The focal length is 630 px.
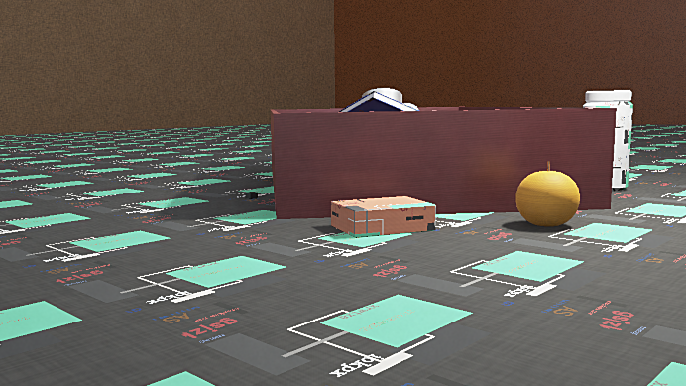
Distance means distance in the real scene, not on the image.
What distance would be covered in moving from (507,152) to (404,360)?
47.0cm

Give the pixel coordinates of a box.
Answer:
(383,216)

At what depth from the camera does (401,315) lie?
389 mm

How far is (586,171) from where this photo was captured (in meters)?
0.756

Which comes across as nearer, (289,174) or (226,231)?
(226,231)

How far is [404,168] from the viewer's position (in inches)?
28.72

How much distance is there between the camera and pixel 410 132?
0.725 meters

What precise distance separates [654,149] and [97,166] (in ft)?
4.605

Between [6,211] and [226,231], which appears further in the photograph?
[6,211]

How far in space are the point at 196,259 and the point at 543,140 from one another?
43.2 centimetres

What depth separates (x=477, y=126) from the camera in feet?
2.405

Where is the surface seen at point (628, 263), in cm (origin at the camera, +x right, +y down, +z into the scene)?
(22.9, 5.6, 51.1)

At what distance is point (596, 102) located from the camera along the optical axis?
91.2cm

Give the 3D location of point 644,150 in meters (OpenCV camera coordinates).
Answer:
(0.782, -0.110, 1.663)

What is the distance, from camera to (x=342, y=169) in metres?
0.721

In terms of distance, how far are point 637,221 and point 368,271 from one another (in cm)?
35.6

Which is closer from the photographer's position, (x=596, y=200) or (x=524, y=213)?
(x=524, y=213)

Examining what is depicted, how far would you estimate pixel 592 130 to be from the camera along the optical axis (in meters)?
0.750
